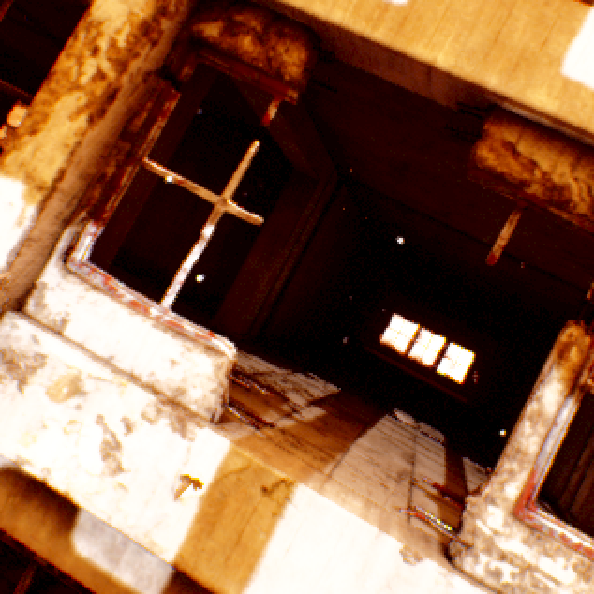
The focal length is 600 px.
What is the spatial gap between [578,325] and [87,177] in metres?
2.91

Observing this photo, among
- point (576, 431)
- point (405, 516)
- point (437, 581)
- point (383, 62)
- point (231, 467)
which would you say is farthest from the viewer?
point (576, 431)

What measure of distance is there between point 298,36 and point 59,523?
3120mm

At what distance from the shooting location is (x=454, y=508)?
467cm

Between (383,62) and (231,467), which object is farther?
(383,62)

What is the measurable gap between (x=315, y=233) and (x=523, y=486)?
616 cm

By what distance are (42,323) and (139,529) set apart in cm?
131

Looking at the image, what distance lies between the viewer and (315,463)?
156 inches

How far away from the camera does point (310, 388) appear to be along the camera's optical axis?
22.5ft

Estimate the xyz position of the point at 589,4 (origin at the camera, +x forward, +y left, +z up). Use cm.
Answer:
(318, -168, 168)

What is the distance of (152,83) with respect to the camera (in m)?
3.69

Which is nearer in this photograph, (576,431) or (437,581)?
(437,581)

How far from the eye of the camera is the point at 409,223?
934 centimetres

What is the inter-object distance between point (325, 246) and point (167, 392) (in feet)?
21.4

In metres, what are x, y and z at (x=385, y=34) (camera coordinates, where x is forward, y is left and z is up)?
(3.29, -0.51, 1.51)

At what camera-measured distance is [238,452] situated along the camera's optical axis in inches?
128

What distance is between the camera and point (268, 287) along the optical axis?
8.18 m

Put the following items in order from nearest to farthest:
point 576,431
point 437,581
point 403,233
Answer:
1. point 437,581
2. point 576,431
3. point 403,233

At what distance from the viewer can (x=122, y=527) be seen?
335 centimetres

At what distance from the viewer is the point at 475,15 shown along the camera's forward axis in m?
3.19

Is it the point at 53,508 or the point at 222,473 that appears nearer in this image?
the point at 222,473

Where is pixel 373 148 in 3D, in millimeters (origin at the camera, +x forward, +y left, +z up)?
(6341, -852, 1624)

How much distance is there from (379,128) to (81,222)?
3.03 meters
